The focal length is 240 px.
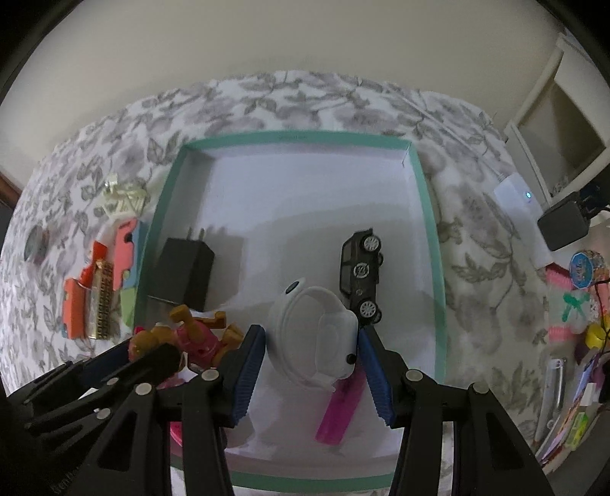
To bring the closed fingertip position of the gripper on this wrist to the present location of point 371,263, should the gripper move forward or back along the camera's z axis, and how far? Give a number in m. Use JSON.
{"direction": "forward", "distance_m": 0.020}

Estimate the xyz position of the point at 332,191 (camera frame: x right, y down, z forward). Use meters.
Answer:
(0.021, -0.070, 0.202)

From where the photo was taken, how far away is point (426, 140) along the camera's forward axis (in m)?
0.23

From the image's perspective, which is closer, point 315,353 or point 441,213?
point 315,353

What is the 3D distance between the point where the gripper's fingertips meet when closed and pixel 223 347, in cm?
6.2

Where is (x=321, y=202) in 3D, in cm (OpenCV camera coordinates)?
(1.1, -5.8, 19.9)

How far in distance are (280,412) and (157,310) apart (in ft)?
0.43

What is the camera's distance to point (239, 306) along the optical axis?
0.17 metres

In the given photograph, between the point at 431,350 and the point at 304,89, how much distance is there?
13.45 inches

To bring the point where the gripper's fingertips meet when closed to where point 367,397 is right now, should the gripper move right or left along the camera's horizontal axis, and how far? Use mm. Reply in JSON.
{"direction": "right", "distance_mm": 43}

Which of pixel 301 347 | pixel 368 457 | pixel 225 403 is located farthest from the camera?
pixel 368 457

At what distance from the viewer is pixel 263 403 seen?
0.15m

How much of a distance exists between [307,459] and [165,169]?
32.4 centimetres

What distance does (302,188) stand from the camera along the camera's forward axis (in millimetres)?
203

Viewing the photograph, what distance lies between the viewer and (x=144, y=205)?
8.12 inches

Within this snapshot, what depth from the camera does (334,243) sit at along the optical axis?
0.19 metres

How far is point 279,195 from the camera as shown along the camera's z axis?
20.1 cm

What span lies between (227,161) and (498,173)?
1.123ft

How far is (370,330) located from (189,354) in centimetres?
11.1

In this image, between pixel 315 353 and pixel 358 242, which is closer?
pixel 315 353

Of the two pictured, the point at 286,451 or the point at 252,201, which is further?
the point at 252,201

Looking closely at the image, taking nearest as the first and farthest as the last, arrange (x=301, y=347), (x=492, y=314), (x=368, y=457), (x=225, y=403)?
(x=225, y=403) < (x=301, y=347) < (x=368, y=457) < (x=492, y=314)

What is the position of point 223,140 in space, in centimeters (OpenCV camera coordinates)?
(-8.5, -12.7, 19.6)

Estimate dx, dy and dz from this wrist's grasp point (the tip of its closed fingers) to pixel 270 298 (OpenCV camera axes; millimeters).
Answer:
(-30, -14, 47)

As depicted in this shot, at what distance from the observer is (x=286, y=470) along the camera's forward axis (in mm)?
136

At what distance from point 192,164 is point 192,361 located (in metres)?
0.19

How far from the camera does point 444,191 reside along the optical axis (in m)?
0.21
